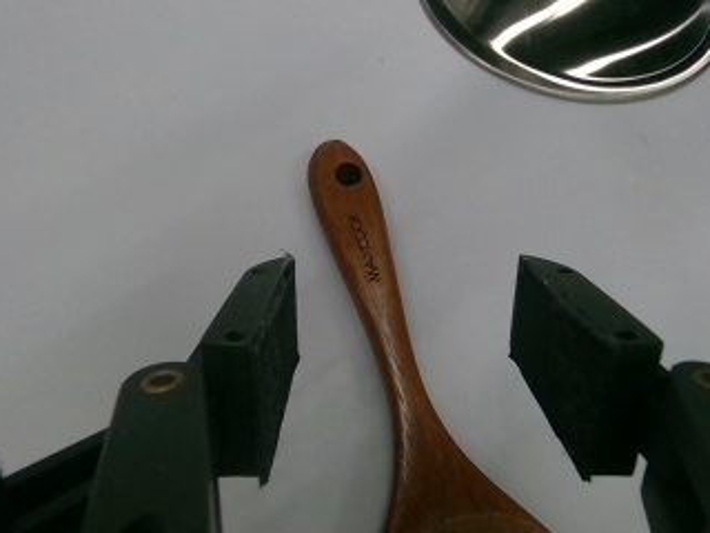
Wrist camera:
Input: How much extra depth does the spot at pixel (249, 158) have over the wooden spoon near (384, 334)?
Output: Close to 1.4 inches.
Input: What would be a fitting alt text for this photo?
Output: A brown wooden utensil lies between the dark jaws of a gripper, with a shiny metal object nearby.
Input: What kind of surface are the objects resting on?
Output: They are resting on a plain, pale white or light grey surface.
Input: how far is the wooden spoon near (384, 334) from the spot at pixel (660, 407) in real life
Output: Estimated: 3.5 inches.
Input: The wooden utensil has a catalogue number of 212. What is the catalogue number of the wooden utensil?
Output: 212
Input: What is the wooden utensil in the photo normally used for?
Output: Stirring or serving food
